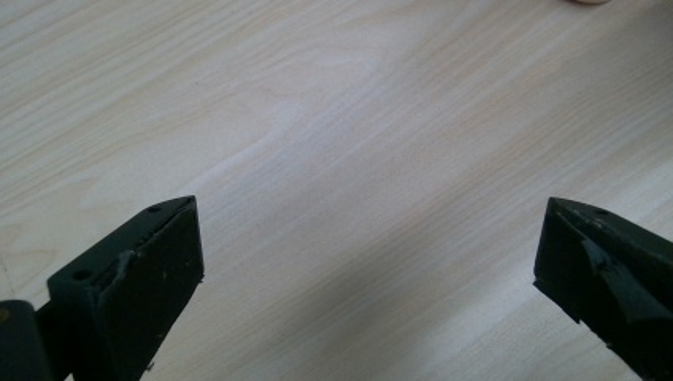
[INFO] camera range to the point at (549, 113) (inches): 6.1
[INFO] farther from viewpoint the point at (407, 94) vs the point at (578, 292): point at (407, 94)
[INFO] the point at (618, 262) distance from lens (inches): 2.6
[INFO] the point at (526, 72) depth (inches): 6.3
[INFO] the point at (335, 237) depth (from camera) (inches): 5.8
[INFO] the point at (378, 365) depth (from camera) (inches): 5.3
